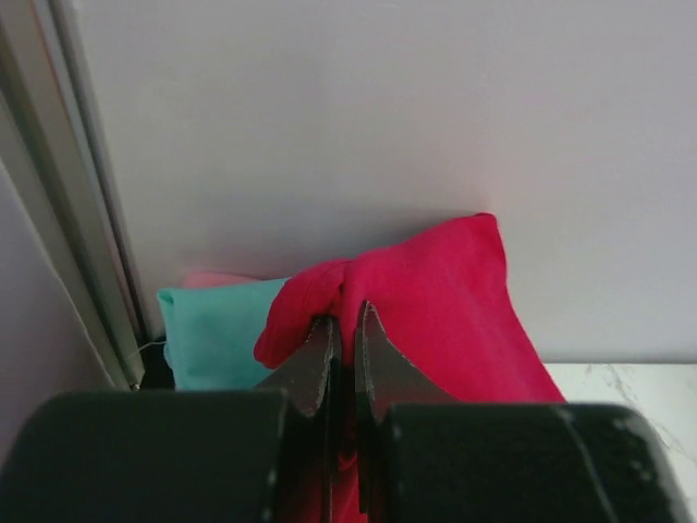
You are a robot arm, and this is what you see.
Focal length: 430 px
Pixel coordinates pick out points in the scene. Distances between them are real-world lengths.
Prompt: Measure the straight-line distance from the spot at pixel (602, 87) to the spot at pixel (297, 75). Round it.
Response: Approximately 0.15 meters.

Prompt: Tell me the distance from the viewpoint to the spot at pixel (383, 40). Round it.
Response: Approximately 0.17 meters.

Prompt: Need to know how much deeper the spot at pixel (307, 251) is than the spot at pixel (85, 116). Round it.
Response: Approximately 0.10 meters.

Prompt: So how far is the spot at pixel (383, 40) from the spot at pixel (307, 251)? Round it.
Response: Approximately 0.14 meters.

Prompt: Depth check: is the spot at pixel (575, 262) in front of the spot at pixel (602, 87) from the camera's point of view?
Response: Nope.

